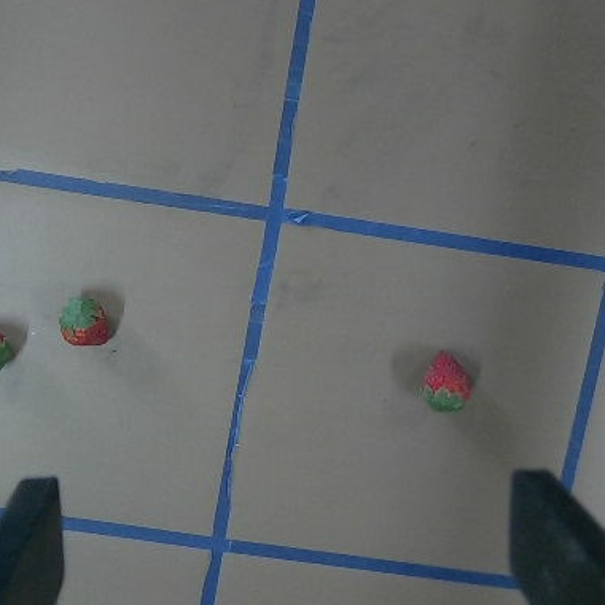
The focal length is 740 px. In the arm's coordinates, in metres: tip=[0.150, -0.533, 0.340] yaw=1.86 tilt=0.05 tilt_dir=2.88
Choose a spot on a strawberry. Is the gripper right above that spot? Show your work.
Strawberry: at (448, 382)
Going straight down, the gripper lands at: (235, 281)
Offset right in the image ≈ 0.138 m
Offset up in the image ≈ -0.067 m
Image right, in the arm's axes = (cos(yaw), sin(yaw)) = (cos(1.86), sin(1.86)) = (-0.285, 0.958)
Image up, in the arm's axes = (-sin(yaw), cos(yaw)) = (-0.958, -0.285)
Move = offset right * image right + offset up * image up = 0.138 * (-0.285, 0.958) + (-0.067) * (-0.958, -0.285) = (0.025, 0.151) m
Goal = tip + move = (0.150, -0.533) + (0.025, 0.151) = (0.175, -0.382) m
Length of the move = sqrt(0.025^2 + 0.151^2) = 0.153 m
Lined up (within 0.02 m)? 0.153 >= 0.02, so no
